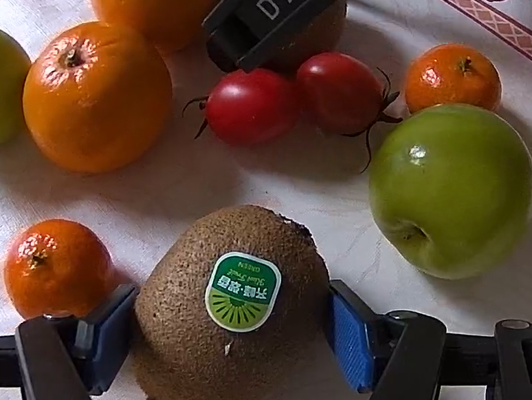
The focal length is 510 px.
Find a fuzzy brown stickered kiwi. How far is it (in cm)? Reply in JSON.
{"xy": [231, 314], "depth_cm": 12.2}
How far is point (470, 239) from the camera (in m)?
0.135
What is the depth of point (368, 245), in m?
0.173
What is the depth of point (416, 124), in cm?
14.8
